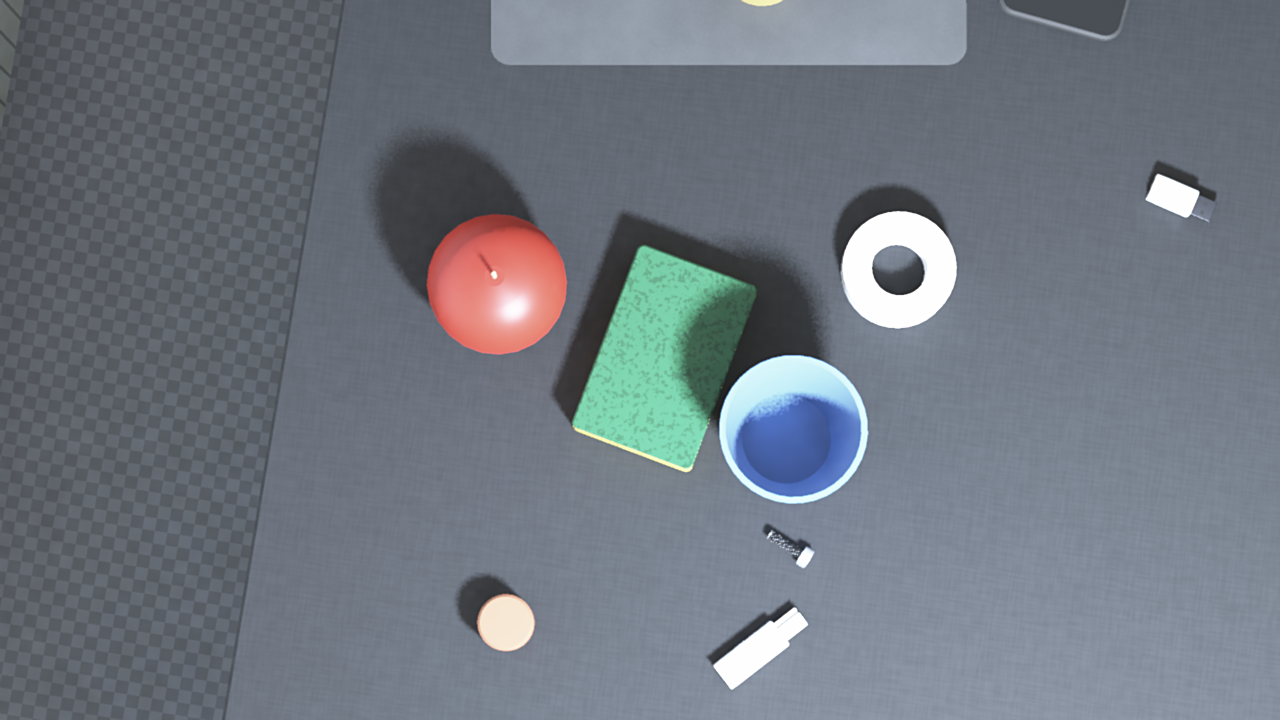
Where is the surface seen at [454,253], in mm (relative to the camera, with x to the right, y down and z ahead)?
(-101, -58, 1769)

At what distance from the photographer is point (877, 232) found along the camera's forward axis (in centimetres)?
181.6

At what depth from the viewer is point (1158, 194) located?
182.8 centimetres

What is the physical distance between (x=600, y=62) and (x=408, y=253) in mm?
154

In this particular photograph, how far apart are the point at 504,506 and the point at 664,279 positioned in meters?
0.156

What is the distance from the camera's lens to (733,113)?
1.842 metres

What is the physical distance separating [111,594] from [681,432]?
0.805 m

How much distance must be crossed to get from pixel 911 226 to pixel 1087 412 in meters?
0.145

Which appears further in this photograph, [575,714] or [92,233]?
[92,233]

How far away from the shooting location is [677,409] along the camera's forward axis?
180.0 cm

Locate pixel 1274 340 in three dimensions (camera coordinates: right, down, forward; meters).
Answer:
(0.359, -0.011, 1.831)

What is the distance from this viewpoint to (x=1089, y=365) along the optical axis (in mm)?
1829

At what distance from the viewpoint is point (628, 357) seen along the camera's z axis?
1.803 metres

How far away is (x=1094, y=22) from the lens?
1.840 m

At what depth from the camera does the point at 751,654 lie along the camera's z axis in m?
1.800
